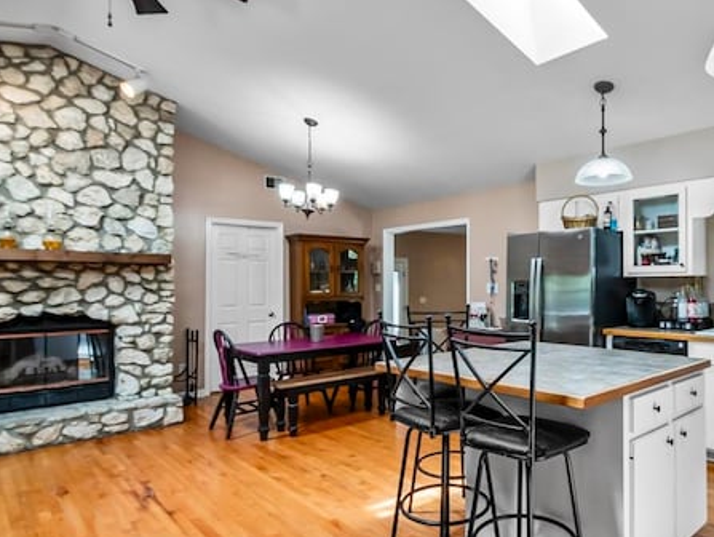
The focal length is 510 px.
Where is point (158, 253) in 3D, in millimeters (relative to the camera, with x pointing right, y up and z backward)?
(-1882, 141, -5144)

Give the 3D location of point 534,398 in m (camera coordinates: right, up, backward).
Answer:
(0.60, -0.44, -1.65)

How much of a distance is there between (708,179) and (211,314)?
16.9 feet

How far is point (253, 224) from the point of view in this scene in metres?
6.47

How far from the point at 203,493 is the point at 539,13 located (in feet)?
12.4

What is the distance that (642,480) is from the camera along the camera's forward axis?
6.02 ft

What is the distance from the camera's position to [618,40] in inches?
118

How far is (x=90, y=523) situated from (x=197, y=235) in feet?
12.0

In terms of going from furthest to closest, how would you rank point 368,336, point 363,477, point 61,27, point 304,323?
point 304,323, point 368,336, point 61,27, point 363,477

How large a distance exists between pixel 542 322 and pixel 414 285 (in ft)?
15.5

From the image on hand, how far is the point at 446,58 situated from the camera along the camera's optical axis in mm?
3640

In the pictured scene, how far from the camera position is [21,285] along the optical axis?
4610mm

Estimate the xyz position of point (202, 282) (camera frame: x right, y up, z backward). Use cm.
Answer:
(-176, -16, -612)

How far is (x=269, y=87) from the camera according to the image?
15.2 feet

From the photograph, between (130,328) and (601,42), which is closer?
(601,42)

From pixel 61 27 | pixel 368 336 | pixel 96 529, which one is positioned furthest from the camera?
pixel 368 336

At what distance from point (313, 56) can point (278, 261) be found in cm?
313

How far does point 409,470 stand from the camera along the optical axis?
3.42m

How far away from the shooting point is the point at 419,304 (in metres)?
9.00

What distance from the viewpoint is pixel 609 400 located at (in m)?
1.66

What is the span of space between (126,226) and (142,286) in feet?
1.94

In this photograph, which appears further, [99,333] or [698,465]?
[99,333]

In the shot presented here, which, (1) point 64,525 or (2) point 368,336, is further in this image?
(2) point 368,336
